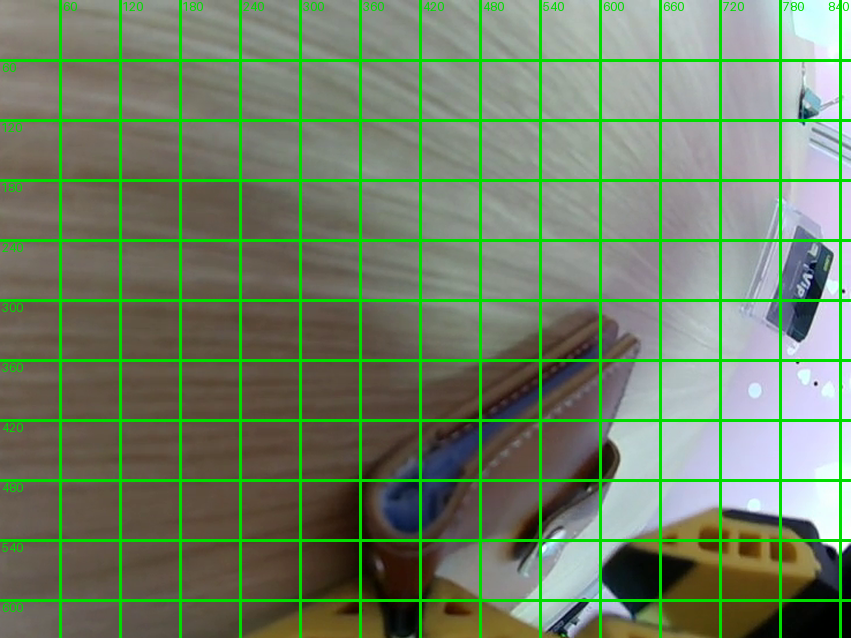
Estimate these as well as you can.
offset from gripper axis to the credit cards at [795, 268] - Right by 13.5 in, up by 0.8 in.
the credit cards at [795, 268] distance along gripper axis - 9.4 in.
